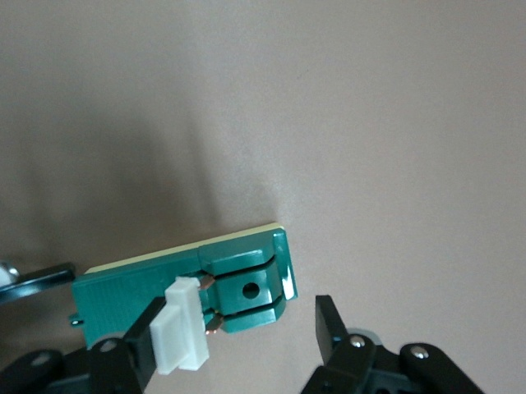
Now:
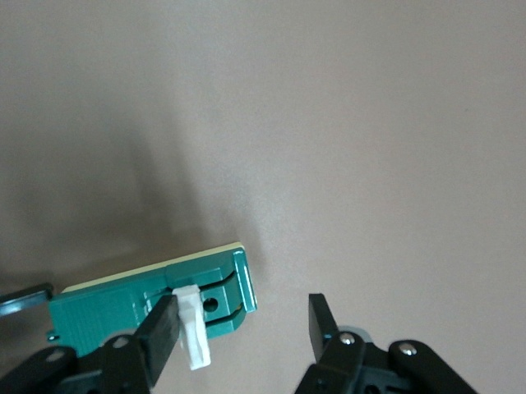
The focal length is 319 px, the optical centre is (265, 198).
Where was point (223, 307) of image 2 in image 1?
[265, 293]
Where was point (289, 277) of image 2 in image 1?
[329, 263]
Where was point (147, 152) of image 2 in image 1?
[177, 120]
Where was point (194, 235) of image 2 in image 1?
[227, 214]
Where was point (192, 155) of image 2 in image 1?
[226, 125]
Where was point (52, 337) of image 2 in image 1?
[75, 322]
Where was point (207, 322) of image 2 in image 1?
[246, 310]
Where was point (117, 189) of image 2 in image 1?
[144, 161]
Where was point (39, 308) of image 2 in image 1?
[61, 289]
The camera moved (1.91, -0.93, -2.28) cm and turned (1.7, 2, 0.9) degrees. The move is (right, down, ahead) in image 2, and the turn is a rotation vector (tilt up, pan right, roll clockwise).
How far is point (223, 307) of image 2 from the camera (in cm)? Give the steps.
Match in image 1: (265, 293)
Lens distortion: small
With the camera's turn undone = (265, 293) rotated by (-1.7, -2, -0.9) degrees = (255, 304)
Disparity in x = 255 - 223 = 32 px
Pixels from centre = 255 - 265 = -10 px
Depth = (focal length × move right - pixels from centre × move ahead) / disparity = (319 × 1.91 - (-10) × (-2.28)) / 32 = (609.29 - 22.8) / 32 = 586.49 / 32 = 18.3 cm
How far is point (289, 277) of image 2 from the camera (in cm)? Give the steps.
Match in image 1: (329, 263)
Lens distortion: small
With the camera's turn undone = (329, 263) rotated by (-1.7, -2, -0.9) degrees = (319, 272)
Disparity in x = 319 - 289 = 30 px
Pixels from centre = 319 - 265 = 54 px
Depth = (focal length × move right - pixels from centre × move ahead) / disparity = (319 × 1.91 - 54 × (-2.28)) / 30 = (609.29 - (-123.12)) / 30 = 732.41 / 30 = 24.4 cm
